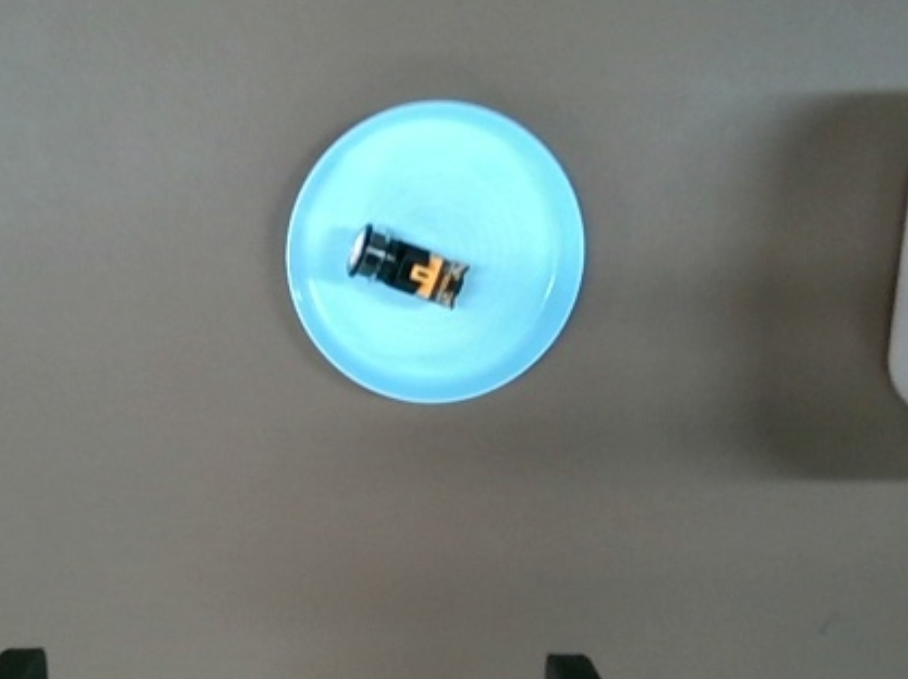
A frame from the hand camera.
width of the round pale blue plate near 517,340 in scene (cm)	18.7
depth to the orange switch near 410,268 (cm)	50.5
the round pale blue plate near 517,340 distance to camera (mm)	548
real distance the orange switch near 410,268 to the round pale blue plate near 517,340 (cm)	9.3
